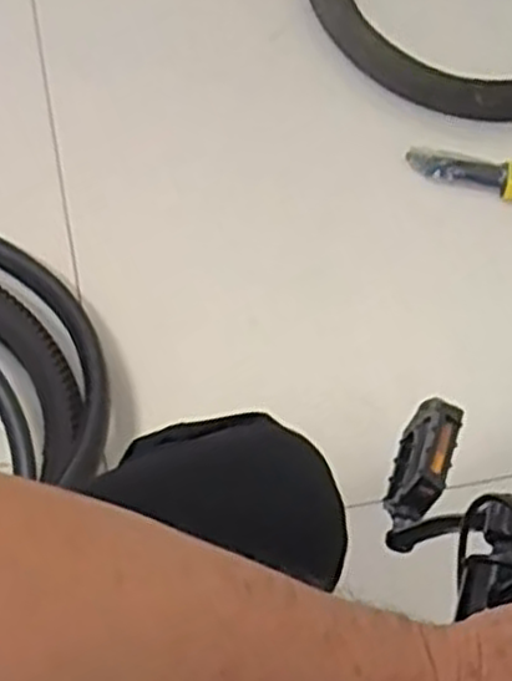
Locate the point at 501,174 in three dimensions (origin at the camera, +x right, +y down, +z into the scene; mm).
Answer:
(310, -207, 1124)

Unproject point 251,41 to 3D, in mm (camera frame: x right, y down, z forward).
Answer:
(-5, -399, 1234)

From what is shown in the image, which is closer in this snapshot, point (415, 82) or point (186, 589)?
point (186, 589)

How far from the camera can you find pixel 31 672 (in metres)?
0.242

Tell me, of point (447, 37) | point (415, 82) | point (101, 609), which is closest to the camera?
point (101, 609)

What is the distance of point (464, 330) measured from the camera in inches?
44.03

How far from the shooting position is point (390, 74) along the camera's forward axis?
46.11 inches

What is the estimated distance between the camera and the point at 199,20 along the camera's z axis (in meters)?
1.243

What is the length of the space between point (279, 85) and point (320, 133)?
97 millimetres

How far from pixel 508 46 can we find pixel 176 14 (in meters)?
0.521

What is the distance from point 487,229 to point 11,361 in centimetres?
60.7

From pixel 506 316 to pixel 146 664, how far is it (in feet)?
3.069

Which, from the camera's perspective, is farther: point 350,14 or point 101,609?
point 350,14

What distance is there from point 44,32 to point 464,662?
114.9 cm

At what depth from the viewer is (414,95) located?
3.797ft

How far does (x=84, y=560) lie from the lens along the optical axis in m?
0.255

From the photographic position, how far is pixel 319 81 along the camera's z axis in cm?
121.4

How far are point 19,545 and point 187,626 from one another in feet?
0.187

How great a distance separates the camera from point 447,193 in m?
1.148

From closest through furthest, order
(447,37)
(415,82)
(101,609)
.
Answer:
(101,609) → (415,82) → (447,37)

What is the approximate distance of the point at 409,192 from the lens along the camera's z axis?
3.802ft

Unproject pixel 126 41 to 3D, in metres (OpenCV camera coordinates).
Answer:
(-0.174, -0.402, 1.251)
